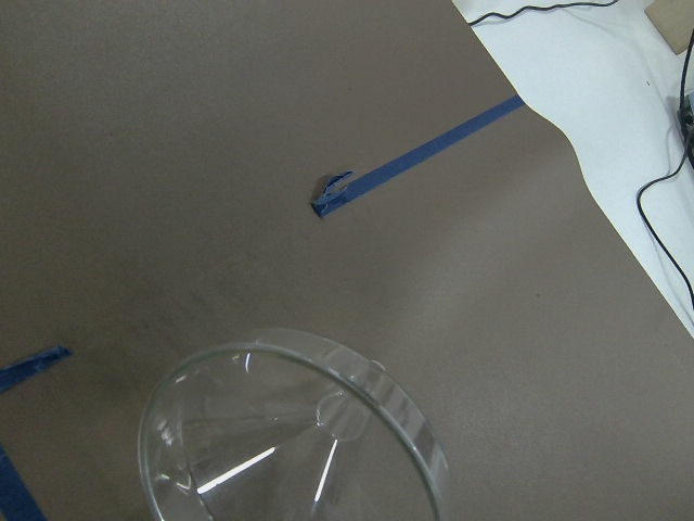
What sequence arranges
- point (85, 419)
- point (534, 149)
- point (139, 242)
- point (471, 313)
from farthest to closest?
point (534, 149)
point (471, 313)
point (139, 242)
point (85, 419)

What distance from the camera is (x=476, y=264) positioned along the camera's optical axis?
1.040 feet

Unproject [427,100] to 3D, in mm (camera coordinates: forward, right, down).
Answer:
(350, 56, -113)

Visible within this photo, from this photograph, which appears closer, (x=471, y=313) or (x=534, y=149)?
(x=471, y=313)

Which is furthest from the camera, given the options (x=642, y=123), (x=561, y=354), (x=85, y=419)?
(x=642, y=123)

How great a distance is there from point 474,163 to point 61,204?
25.2cm

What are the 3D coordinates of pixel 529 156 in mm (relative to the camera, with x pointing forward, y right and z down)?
(376, 136, -79)

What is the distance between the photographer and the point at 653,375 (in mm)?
353

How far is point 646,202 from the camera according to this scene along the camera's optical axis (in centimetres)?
62.4

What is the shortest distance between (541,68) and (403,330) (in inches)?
19.35

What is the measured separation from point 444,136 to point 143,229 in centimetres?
20.8

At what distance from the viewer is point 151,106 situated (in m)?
0.26

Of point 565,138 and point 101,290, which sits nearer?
point 101,290

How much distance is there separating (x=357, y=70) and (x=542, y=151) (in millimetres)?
157

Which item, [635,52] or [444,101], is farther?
[635,52]

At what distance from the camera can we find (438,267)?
303 millimetres

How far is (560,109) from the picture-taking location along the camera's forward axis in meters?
0.61

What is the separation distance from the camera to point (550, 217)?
363mm

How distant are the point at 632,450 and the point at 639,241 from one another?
34.9 centimetres

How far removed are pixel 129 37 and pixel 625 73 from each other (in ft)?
2.26

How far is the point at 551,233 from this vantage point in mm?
357

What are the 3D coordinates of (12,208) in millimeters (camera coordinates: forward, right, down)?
(215, -143, -23)

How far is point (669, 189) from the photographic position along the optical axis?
2.157 feet
